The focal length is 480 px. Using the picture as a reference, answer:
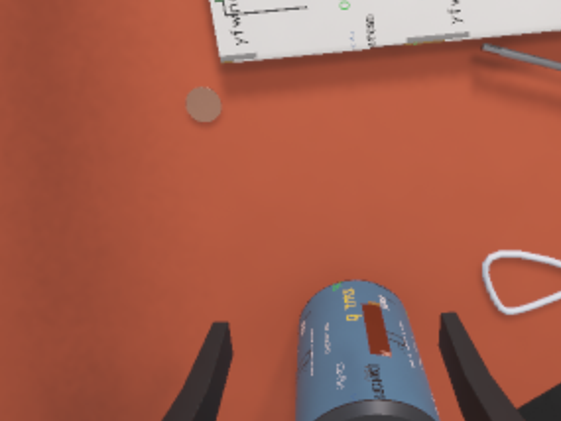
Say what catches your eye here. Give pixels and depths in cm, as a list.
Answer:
- coin [203, 105]: 26.7 cm
- can [363, 402]: 21.1 cm

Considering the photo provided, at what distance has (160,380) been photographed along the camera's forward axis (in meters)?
0.35

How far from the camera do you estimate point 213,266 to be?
310mm

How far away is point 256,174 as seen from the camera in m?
0.28

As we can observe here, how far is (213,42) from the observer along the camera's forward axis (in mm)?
255

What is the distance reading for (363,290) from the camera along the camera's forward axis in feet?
0.96

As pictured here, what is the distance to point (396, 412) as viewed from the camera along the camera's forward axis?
209 mm

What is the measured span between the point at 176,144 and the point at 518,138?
0.20 meters

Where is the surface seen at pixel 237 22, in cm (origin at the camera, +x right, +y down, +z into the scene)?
(-2.1, -9.3, 23.9)

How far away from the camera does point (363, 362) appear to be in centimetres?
23.3

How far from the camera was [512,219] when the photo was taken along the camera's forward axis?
285 millimetres

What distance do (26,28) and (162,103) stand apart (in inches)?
2.89

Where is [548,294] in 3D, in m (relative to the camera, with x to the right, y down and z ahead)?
(0.182, 0.057, 0.305)
